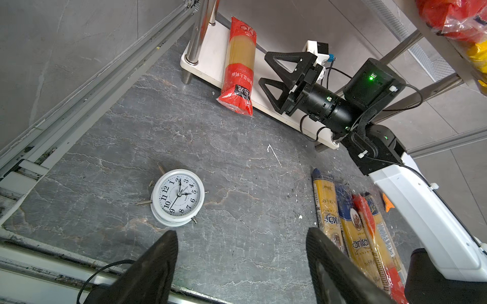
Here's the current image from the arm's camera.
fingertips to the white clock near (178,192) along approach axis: 16.1 cm
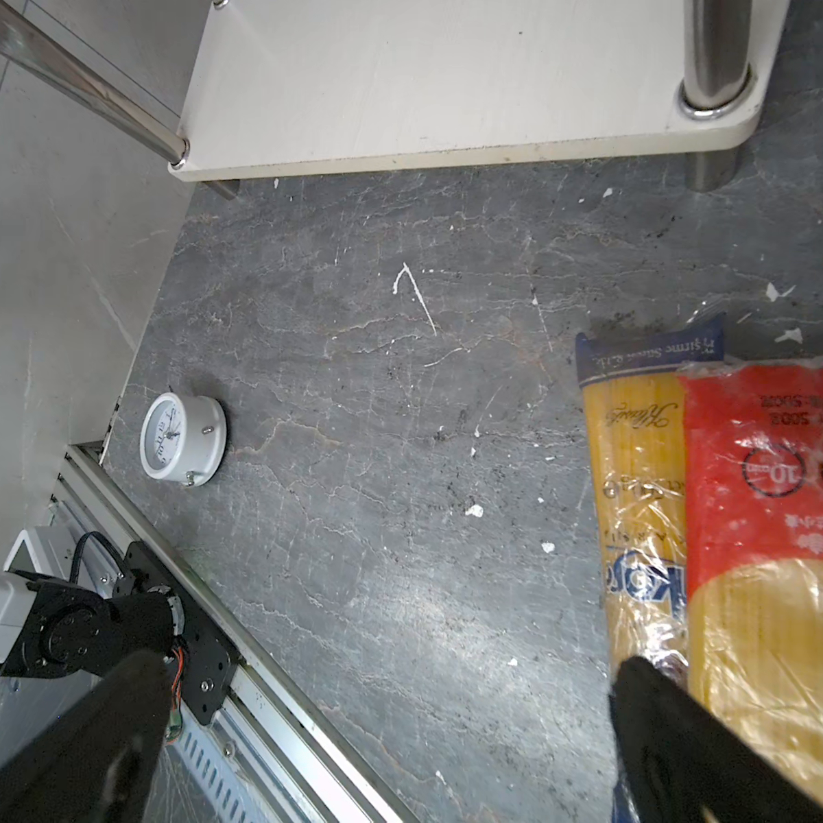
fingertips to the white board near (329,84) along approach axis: 37.6 cm
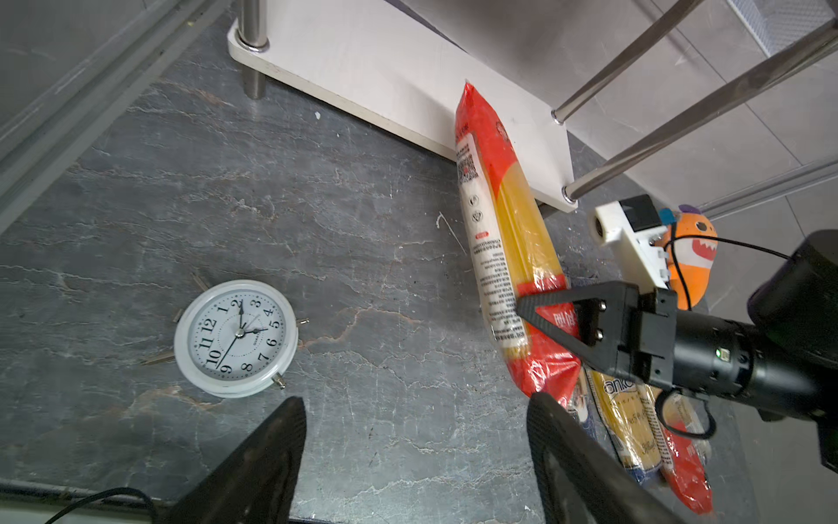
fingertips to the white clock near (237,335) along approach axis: 11.6 cm
